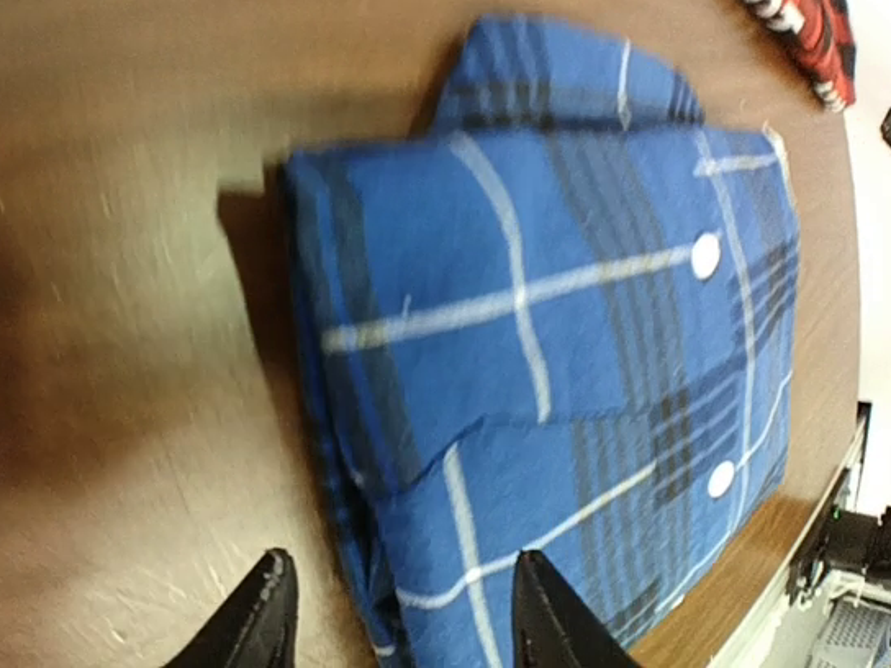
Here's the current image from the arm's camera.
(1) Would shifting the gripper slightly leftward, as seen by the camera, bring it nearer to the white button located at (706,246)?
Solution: no
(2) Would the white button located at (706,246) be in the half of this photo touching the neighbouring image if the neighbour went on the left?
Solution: no
